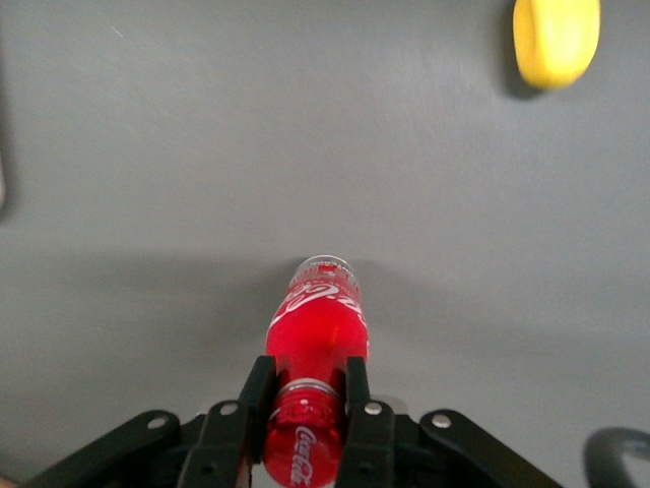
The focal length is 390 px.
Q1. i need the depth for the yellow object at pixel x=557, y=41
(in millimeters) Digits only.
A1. 270

